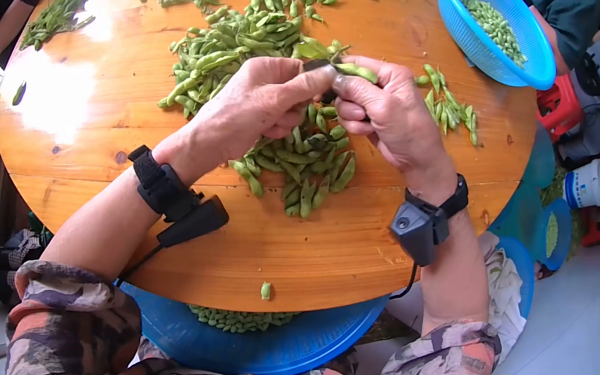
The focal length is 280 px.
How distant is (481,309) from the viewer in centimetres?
25.9

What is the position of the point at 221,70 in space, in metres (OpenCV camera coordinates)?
(-0.084, -0.127, 0.275)

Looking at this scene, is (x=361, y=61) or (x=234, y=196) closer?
(x=361, y=61)

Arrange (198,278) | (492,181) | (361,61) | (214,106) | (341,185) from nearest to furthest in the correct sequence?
(214,106), (361,61), (198,278), (341,185), (492,181)

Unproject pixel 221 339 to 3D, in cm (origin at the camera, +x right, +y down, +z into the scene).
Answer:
(-11.2, 24.0, 37.2)

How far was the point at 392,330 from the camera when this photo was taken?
1.045 meters

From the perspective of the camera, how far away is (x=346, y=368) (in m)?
0.411

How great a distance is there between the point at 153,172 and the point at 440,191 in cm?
25.0

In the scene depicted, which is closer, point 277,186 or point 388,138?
point 388,138

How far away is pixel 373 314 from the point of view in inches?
12.91

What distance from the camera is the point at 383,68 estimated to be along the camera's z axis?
0.734 feet

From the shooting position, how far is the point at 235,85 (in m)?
0.212

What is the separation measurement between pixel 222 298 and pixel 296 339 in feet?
0.562

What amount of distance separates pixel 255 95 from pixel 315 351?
32.7cm

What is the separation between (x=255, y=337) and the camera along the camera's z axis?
15.54 inches

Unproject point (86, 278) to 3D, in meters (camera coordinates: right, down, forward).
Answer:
(-0.187, 0.090, 0.187)

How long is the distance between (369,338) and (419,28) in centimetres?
111.7

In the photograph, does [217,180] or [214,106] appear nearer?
[214,106]

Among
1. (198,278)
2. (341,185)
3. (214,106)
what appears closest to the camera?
(214,106)

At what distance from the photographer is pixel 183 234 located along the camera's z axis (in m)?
0.250

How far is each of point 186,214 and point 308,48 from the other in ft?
0.616

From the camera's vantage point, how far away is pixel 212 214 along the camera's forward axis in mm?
254

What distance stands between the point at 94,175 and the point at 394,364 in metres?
0.426
